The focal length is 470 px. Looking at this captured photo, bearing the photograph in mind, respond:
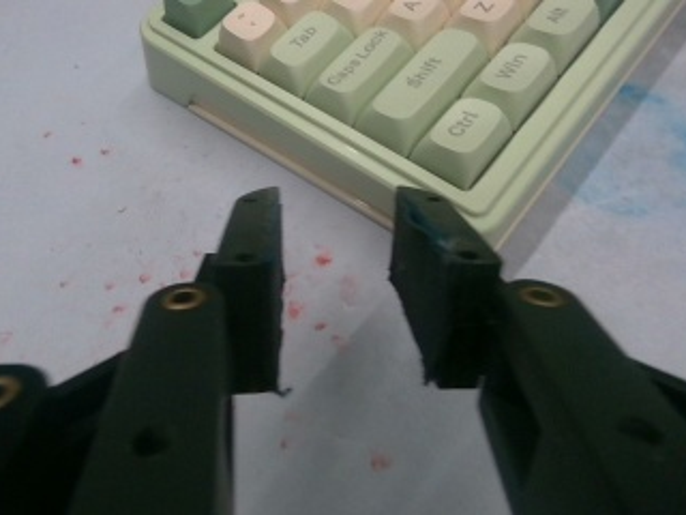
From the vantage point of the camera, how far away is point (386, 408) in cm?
12.0

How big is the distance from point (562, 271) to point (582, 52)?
0.208ft

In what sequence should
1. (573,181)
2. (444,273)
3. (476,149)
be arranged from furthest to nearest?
(573,181) → (476,149) → (444,273)

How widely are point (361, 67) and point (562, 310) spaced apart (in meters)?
0.090

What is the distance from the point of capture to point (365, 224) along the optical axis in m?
0.145

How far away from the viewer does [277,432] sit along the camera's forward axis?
0.396 feet

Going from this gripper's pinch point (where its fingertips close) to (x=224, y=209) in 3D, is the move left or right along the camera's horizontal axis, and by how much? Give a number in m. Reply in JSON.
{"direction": "left", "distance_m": 0.038}

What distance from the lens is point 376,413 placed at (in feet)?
0.394

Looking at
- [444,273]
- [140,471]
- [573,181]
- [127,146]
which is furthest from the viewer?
[127,146]

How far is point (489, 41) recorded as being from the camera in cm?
13.5

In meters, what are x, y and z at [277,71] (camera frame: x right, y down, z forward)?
(-0.020, -0.056, 0.139)

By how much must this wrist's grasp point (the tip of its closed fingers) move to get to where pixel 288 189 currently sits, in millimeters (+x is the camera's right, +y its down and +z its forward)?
(-16, -18, 47)

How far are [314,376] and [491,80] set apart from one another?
9.2 cm

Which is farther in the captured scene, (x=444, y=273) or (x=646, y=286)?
(x=646, y=286)

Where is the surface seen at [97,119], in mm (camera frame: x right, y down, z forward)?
(-101, -57, 183)

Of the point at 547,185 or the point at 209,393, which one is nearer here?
the point at 209,393

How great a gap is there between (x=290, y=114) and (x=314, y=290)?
0.172ft

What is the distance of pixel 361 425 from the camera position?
0.119 m

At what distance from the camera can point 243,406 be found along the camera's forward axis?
12.4cm

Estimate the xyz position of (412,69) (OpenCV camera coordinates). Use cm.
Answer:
(1.9, -5.2, 13.1)

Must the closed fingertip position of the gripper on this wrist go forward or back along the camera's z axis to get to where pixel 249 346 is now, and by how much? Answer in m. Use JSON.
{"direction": "back", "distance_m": 0.024}

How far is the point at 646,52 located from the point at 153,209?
17.1 cm

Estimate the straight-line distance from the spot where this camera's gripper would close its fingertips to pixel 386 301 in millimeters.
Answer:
34

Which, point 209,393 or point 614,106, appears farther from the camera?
point 614,106

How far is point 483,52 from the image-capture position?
0.438 ft

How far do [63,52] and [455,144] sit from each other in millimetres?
193

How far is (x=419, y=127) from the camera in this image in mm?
125
